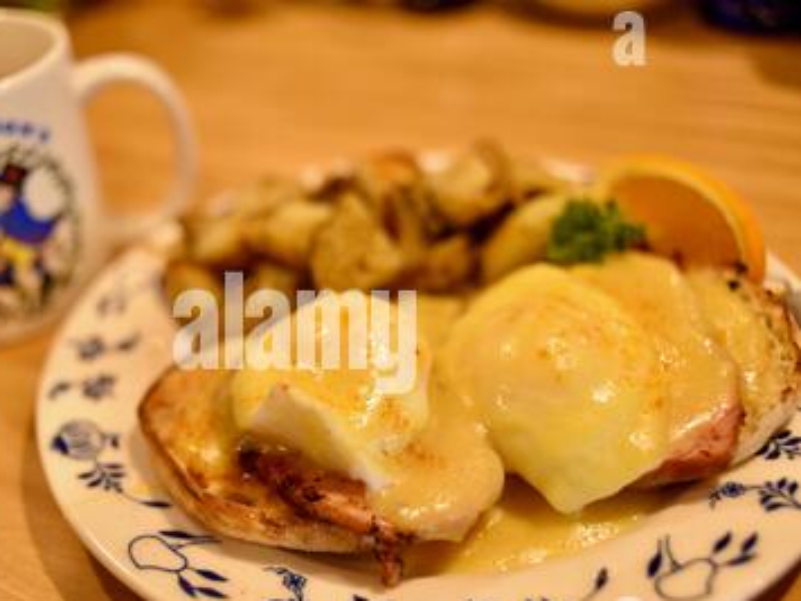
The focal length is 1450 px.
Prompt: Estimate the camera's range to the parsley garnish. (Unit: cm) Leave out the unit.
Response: 45.4

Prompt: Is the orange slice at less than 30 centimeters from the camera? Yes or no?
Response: no

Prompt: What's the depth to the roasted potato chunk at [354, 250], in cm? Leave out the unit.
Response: 47.8

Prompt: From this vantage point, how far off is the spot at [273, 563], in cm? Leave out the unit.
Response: 40.4

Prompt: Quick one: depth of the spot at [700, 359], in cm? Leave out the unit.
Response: 41.4

